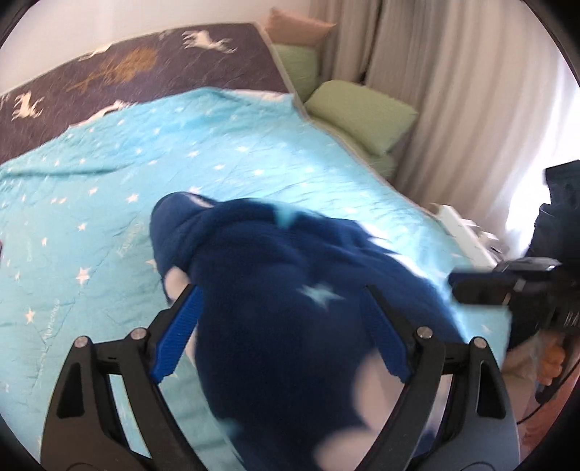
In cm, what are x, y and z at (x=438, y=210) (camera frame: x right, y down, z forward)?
(41.3, -5.7, 48.0)

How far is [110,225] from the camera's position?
254 mm

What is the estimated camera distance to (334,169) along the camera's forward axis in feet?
1.788

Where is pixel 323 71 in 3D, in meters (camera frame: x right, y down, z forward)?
(0.254, -0.968, 1.076)

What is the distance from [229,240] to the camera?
0.487 feet

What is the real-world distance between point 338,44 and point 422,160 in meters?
0.801

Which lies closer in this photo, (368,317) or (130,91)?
(368,317)

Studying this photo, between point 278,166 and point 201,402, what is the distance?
427 millimetres

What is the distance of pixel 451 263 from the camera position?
35.1 centimetres

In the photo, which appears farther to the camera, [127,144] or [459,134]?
[459,134]

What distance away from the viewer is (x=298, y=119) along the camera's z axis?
827 millimetres

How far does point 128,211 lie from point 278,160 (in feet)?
1.062

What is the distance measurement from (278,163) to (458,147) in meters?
0.890

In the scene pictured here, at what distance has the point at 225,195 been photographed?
334 millimetres

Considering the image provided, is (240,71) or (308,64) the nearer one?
(240,71)

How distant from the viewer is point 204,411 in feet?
0.410

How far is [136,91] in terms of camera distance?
0.572 meters

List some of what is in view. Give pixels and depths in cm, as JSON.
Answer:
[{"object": "navy fleece garment", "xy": [275, 253], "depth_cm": 13.8}]
